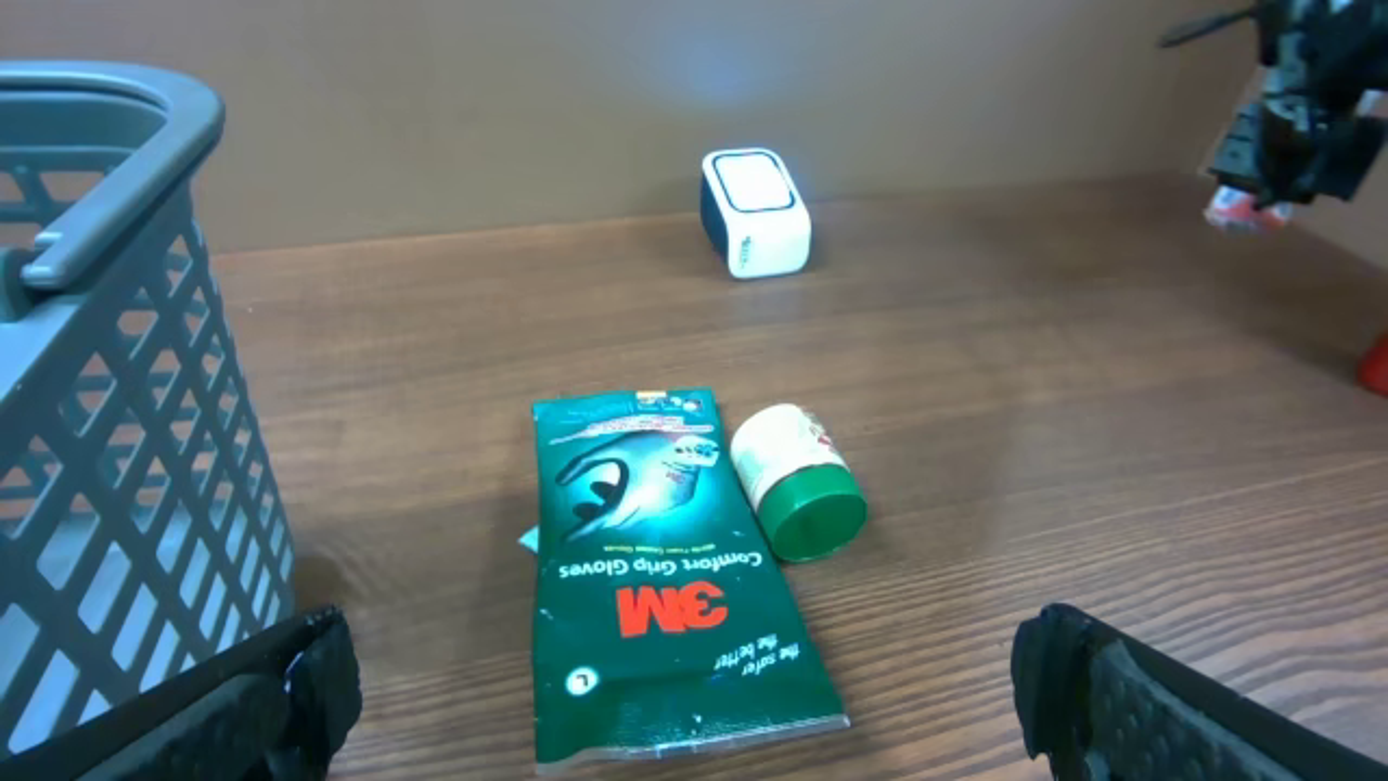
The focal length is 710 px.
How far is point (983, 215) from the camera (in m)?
0.848
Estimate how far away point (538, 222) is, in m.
0.772
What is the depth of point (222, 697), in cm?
7.0
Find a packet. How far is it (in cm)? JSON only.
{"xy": [677, 658], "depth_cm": 34.0}
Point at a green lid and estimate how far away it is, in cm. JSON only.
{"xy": [812, 513], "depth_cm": 42.1}
